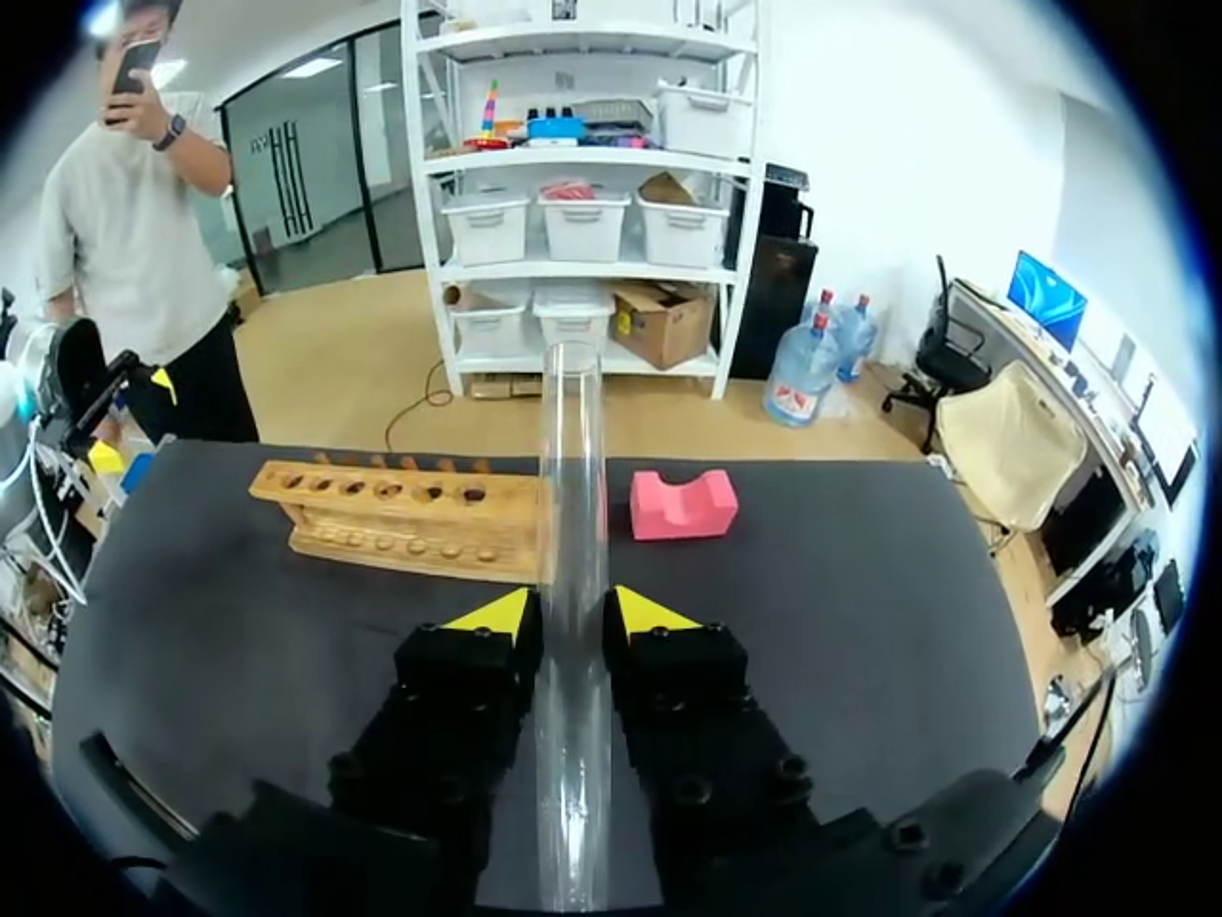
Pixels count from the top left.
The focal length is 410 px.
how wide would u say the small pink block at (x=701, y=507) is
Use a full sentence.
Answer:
To fit around the small pink block at (x=701, y=507), the fingers should spread 4.5 cm.
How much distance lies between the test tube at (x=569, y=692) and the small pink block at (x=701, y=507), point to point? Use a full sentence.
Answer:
The distance from the test tube at (x=569, y=692) to the small pink block at (x=701, y=507) is 23.7 cm.
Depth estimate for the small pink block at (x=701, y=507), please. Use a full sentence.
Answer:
The distance from the camera to the small pink block at (x=701, y=507) comes out to 31.1 cm.
